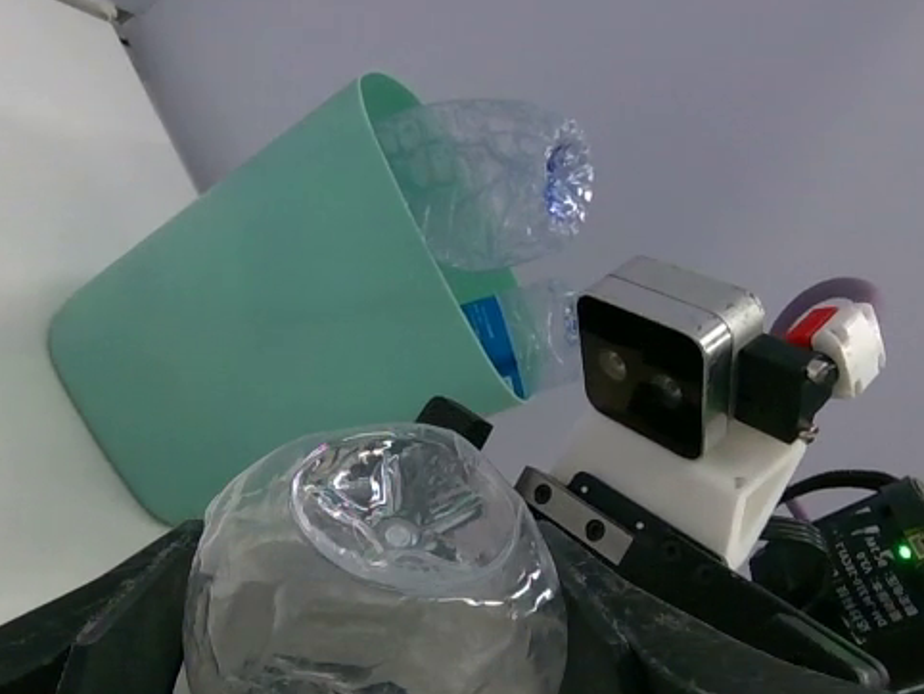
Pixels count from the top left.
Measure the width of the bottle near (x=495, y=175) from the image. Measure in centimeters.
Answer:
Close to 9.0 centimeters.
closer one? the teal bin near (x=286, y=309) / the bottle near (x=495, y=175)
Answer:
That's the bottle.
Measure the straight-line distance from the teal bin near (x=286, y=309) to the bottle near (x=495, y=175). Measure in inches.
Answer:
The distance is about 5.4 inches.
